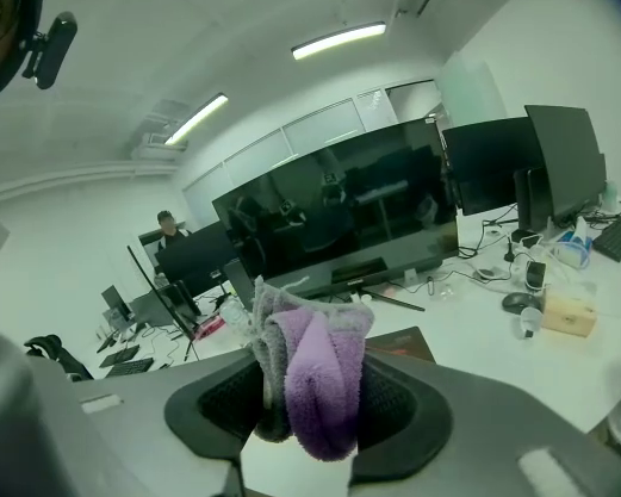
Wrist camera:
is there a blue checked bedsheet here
No
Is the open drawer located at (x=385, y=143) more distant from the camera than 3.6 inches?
Not found
Give the pixel coordinates of any cloth.
(x=315, y=370)
